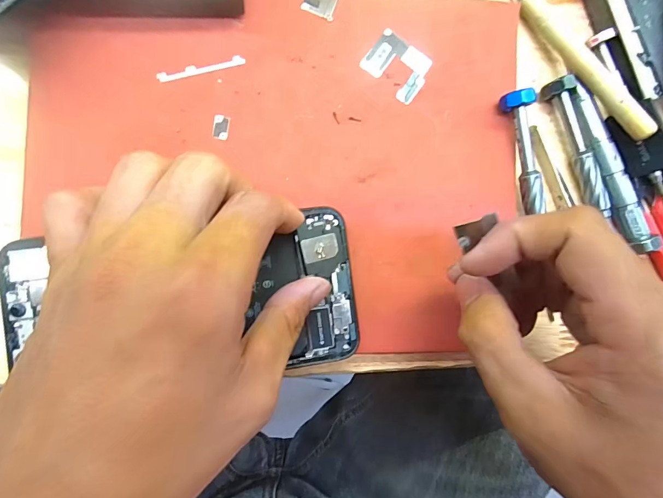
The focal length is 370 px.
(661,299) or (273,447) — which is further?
(273,447)

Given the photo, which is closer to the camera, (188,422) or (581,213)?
(188,422)

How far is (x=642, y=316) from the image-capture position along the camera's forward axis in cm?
11.3

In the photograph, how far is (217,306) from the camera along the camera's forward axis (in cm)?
10.0

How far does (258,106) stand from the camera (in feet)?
0.621

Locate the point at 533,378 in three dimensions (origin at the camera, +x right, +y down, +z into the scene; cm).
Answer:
(7.3, 4.7, 13.4)

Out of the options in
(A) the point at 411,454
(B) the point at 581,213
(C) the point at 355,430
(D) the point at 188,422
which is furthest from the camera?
(C) the point at 355,430

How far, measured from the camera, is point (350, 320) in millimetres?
188

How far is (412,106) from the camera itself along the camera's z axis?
0.201 m

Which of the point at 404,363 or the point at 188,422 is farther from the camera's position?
the point at 404,363

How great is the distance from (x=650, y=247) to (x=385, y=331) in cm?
15.7

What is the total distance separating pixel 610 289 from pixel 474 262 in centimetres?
4.5

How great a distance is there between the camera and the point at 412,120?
0.201m

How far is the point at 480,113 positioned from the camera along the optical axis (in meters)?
0.206

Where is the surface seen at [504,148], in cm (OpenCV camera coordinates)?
(9.6, -5.6, 20.7)

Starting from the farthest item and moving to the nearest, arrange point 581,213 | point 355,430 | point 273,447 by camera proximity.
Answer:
point 273,447 → point 355,430 → point 581,213

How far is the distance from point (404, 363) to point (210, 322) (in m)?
0.136

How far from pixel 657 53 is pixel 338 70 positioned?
0.647 feet

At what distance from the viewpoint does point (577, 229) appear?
124mm

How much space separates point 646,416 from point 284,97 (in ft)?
0.637

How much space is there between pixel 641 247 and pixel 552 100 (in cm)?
9.7

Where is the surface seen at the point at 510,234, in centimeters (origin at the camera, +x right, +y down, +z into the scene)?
(6.8, -0.5, 14.0)

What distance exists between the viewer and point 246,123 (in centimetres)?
18.8
